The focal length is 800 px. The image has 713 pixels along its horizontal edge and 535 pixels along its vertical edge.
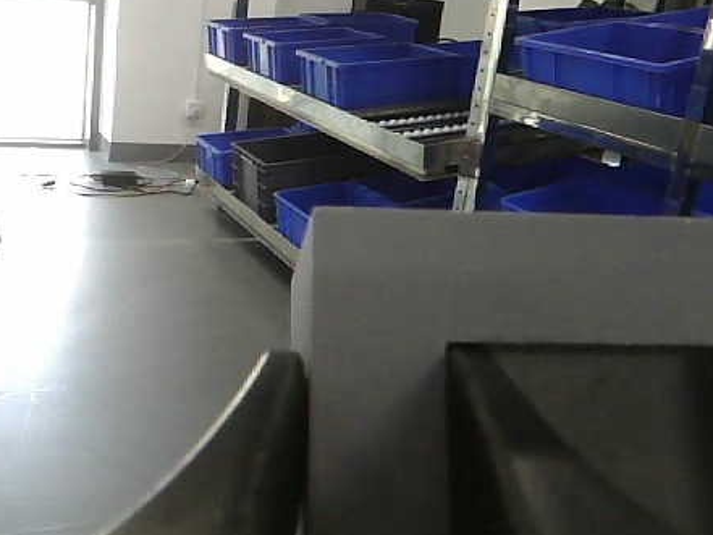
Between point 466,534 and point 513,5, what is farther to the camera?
point 513,5

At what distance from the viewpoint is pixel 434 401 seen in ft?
0.35

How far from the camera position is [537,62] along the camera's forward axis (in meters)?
1.90

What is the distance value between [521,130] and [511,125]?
36 millimetres

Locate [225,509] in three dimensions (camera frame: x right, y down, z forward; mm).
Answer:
(-12, 23, 78)

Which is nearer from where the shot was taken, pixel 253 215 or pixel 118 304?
pixel 118 304

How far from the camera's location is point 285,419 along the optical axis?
9.9 centimetres

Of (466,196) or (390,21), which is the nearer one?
(466,196)

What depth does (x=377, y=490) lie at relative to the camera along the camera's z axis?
0.11m

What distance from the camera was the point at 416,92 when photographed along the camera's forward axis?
2.63m

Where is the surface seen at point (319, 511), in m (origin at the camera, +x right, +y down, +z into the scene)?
(-0.006, 0.038, 0.129)

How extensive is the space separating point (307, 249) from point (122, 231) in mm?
3481

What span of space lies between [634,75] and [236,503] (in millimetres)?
1713

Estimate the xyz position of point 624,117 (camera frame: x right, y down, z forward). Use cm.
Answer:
(57.0, -31.9, 167.4)

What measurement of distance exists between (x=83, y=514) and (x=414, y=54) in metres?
1.83

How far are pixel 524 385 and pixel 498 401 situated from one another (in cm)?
1.2

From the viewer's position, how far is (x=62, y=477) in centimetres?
187.9

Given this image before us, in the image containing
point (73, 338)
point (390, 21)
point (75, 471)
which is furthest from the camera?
point (390, 21)

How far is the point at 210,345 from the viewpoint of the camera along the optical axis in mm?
2586

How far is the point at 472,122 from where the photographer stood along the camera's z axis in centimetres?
213.6

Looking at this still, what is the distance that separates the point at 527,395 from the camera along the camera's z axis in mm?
106

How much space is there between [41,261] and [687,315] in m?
3.18

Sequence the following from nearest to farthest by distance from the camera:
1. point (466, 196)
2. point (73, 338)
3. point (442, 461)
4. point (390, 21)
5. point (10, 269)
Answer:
point (442, 461) < point (466, 196) < point (73, 338) < point (10, 269) < point (390, 21)
